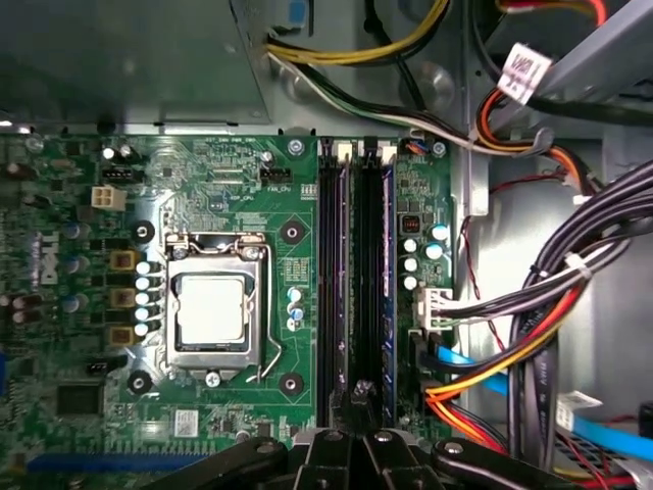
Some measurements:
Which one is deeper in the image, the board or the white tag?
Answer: The board.
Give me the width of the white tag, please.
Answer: 1.3 cm.
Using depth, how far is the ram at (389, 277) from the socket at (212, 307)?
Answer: 8.6 cm.
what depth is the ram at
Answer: 18.1 cm.
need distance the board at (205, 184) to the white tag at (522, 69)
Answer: 14.8 cm.
